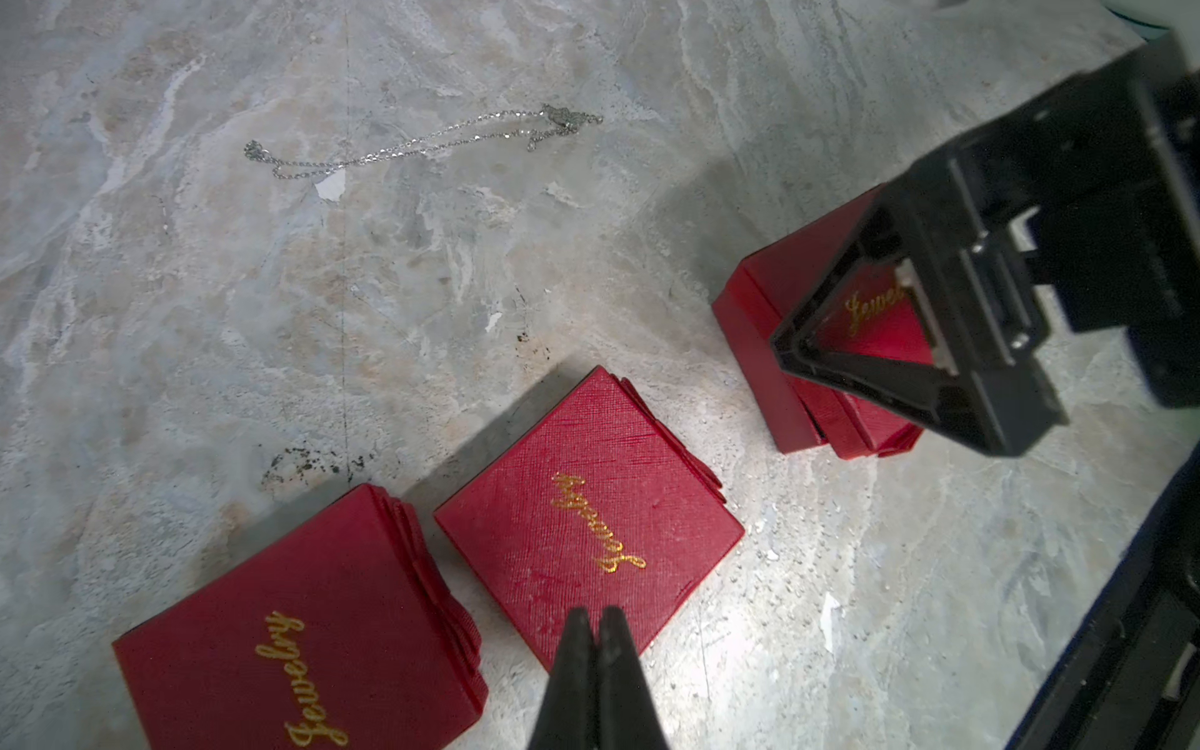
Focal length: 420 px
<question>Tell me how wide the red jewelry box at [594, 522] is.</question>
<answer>Close to 8.7 cm.</answer>
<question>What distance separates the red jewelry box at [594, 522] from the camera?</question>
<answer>It's roughly 15.7 cm from the lens.</answer>
